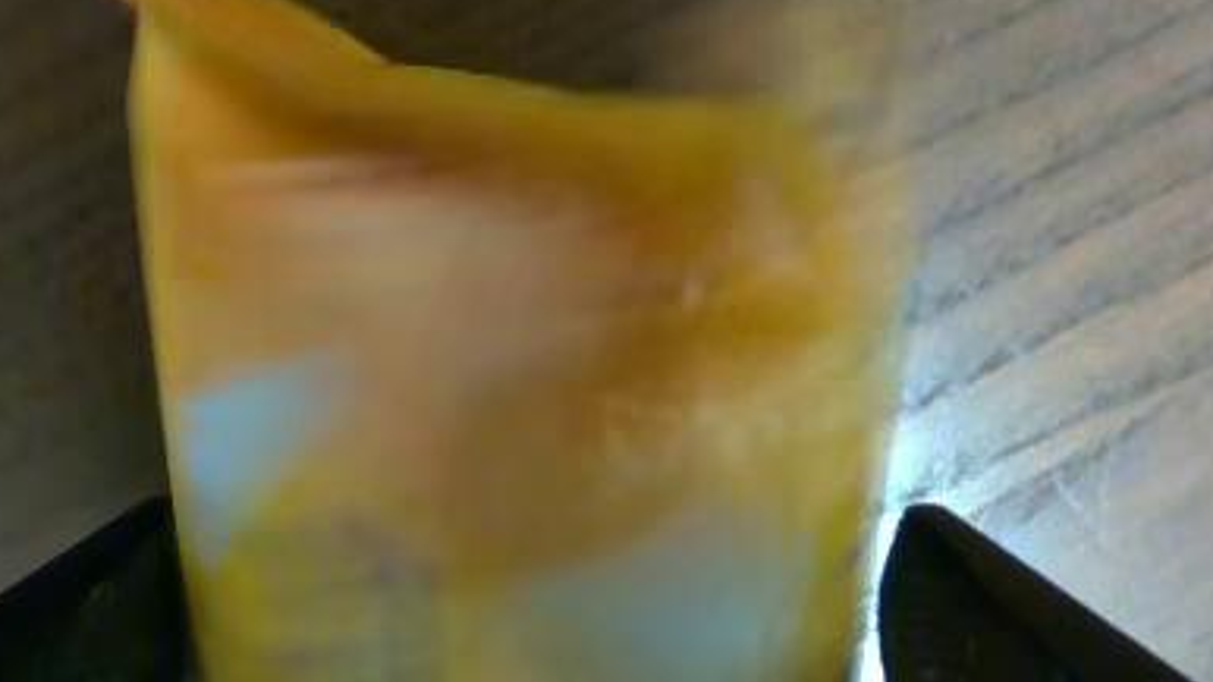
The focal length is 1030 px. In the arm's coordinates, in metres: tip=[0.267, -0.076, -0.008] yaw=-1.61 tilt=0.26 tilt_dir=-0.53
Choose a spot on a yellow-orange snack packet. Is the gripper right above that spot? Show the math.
Yellow-orange snack packet: at (520, 306)
Spot straight below the gripper: (527, 553)
Error right in the picture ≈ -0.001 m
Error up in the picture ≈ 0.026 m
Picture right, in the arm's axes = (cos(yaw), sin(yaw)) = (cos(-1.61), sin(-1.61)) = (-0.039, -0.999)
Picture up, in the arm's axes = (-sin(yaw), cos(yaw)) = (0.999, -0.039)
Move = error right · picture right + error up · picture up = -0.001 · (-0.039, -0.999) + 0.026 · (0.999, -0.039) = (0.026, 0.000) m
Target = tip + move = (0.267, -0.076) + (0.026, 0.000) = (0.293, -0.076) m
Length of the move = √(0.026² + 0.000²) = 0.026 m
Lined up (within 0.02 m)? 0.026 ≥ 0.02, so no
